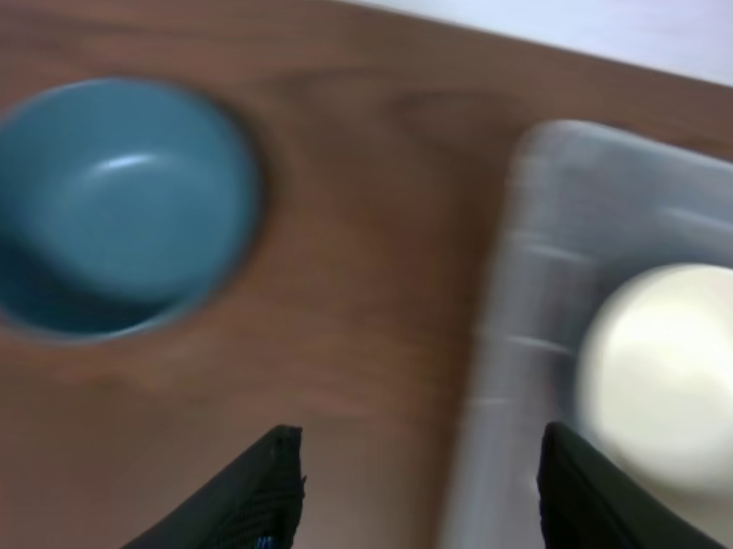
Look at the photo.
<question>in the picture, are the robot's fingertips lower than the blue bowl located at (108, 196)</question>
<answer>Yes.</answer>
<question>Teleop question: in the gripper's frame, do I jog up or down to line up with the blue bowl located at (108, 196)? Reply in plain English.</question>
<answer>In gripper coordinates, pointing straight at the blue bowl located at (108, 196) requires the gripper to move down.</answer>
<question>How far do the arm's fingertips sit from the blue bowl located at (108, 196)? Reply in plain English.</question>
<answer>The gap between the jaw tips and the blue bowl located at (108, 196) is about 352 millimetres.</answer>
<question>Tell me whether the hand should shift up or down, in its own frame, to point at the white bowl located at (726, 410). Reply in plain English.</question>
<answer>In the gripper frame, the vertical direction toward the white bowl located at (726, 410) is down.</answer>
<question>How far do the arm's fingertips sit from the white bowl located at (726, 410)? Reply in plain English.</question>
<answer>The gap between the jaw tips and the white bowl located at (726, 410) is about 317 millimetres.</answer>
